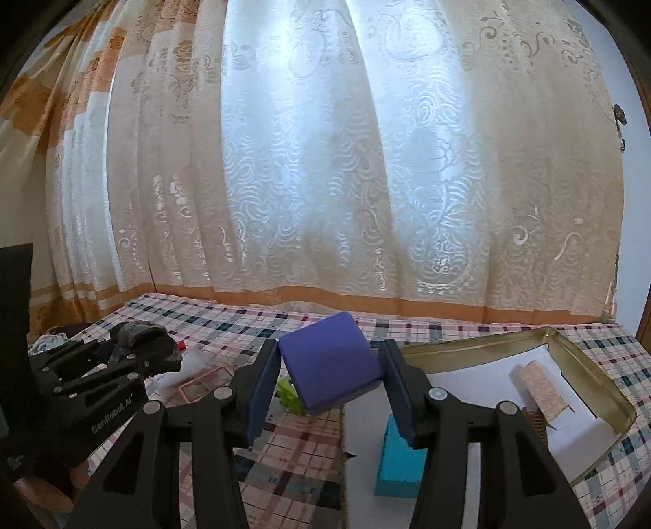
Give your best guess for how wide the purple block located at x=330, y=362 is. Round it.
Answer:
approximately 4 centimeters
What's the z-distance of the teal block located at x=401, y=463 from the camera? Round it.
Answer:
approximately 13 centimeters
how far away is the purple block located at x=330, y=362 from the camera in this shot
Round it.
Answer:
approximately 10 centimeters
Length of the straight line joining the purple block located at x=330, y=362 and the teal block located at x=401, y=463? Round it.
Answer:
approximately 10 centimeters
